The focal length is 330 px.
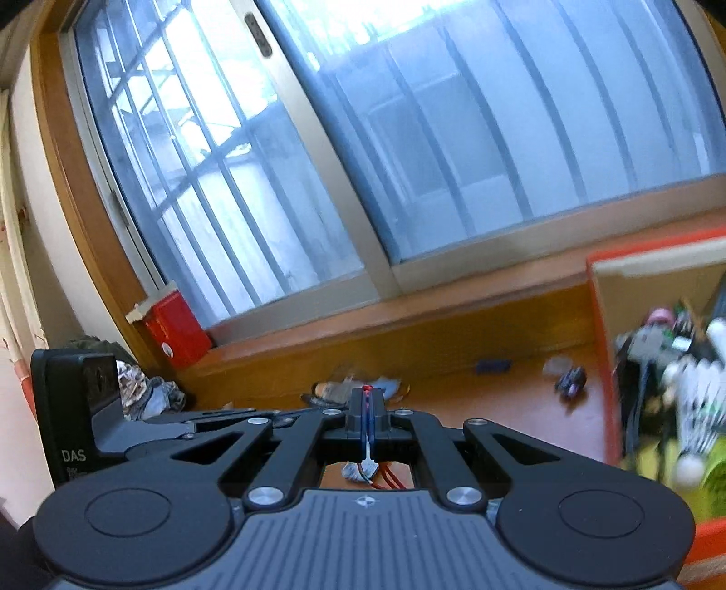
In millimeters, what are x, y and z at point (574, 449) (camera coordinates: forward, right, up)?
(262, 199, -129)

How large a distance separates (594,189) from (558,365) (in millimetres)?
363

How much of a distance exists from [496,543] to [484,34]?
0.635m

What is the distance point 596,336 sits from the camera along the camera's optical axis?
35.3 centimetres

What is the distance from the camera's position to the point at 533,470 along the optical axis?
6.0 cm

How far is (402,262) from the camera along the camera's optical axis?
550 millimetres

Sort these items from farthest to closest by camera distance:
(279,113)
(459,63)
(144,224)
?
1. (144,224)
2. (279,113)
3. (459,63)

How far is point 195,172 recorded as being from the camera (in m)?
0.774

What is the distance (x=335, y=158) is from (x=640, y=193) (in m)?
0.480

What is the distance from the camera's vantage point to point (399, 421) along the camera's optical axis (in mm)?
100

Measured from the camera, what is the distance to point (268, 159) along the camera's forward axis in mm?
690

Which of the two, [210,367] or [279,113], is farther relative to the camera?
[210,367]

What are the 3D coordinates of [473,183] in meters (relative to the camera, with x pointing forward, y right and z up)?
(0.527, 0.182, 0.223)

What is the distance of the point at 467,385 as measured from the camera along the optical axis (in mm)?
433

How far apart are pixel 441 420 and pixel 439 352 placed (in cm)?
10.5

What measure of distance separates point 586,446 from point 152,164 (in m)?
1.169

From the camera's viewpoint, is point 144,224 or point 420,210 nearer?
point 420,210

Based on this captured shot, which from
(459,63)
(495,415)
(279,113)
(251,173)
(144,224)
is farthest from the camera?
(144,224)

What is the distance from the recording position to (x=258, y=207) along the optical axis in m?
0.762

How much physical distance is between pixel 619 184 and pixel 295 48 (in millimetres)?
632

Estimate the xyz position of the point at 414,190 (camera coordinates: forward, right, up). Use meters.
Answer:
(0.534, 0.080, 0.206)

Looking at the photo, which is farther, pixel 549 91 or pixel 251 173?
pixel 251 173

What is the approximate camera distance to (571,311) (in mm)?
370
